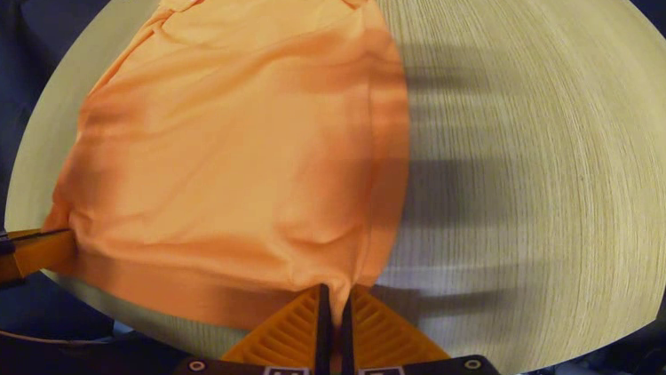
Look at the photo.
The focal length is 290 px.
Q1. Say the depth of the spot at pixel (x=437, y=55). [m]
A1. Around 0.165 meters.

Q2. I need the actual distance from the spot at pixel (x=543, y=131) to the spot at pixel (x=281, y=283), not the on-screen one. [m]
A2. Around 0.183 meters.

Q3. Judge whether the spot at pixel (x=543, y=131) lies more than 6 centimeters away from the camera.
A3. Yes.

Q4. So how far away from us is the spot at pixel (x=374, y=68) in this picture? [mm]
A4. Around 161 millimeters.

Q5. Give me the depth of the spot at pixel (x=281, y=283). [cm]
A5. Around 14.0 centimeters.

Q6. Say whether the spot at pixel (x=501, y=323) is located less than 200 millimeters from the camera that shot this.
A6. Yes.

